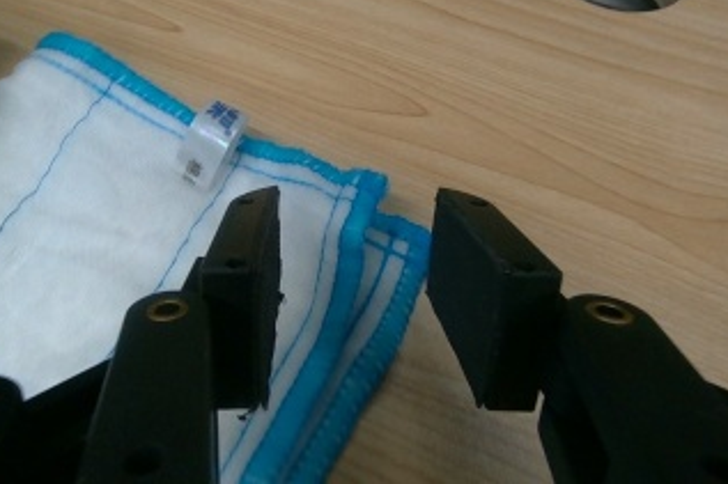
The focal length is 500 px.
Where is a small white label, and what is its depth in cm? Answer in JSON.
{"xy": [214, 134], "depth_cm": 13.6}
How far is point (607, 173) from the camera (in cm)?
15.0
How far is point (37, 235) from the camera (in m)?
0.13
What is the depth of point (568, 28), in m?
0.18
